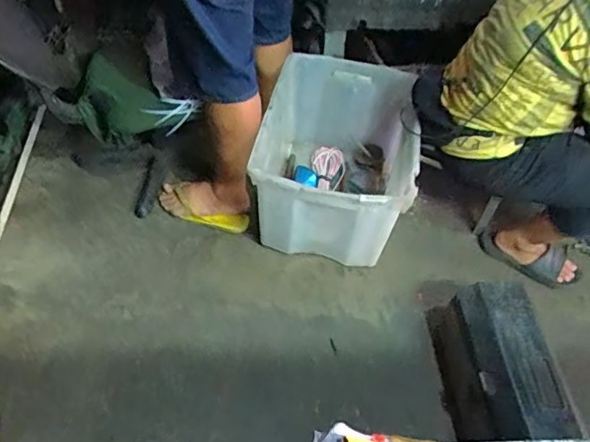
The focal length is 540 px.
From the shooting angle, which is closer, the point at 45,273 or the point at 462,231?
the point at 45,273

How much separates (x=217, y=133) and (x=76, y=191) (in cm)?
51.1

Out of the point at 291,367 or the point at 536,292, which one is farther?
the point at 536,292

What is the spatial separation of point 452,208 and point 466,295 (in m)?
0.433

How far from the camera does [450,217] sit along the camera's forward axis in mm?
1670

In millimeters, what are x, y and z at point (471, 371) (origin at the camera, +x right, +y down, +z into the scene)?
(404, 346, 1235)

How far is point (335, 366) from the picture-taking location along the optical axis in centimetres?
139.1

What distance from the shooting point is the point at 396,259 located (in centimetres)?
158.2

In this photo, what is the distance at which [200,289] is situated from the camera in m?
1.533

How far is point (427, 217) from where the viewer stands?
66.88 inches

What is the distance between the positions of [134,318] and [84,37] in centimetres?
100.0

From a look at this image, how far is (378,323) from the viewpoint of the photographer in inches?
56.00

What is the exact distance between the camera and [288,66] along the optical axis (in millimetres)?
1633

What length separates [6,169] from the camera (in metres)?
1.501

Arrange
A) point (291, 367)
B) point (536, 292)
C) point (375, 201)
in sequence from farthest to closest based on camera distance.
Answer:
point (536, 292), point (291, 367), point (375, 201)

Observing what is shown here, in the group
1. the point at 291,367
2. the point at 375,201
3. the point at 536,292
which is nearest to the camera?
the point at 375,201

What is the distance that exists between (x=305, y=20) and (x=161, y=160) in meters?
0.614

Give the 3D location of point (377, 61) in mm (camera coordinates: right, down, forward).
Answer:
(257, -501, 1684)

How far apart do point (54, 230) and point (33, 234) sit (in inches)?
2.20

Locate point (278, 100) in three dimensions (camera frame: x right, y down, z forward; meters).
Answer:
(-0.052, -0.368, 1.636)

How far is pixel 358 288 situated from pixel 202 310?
17.36 inches

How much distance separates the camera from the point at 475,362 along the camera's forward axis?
123.8 cm
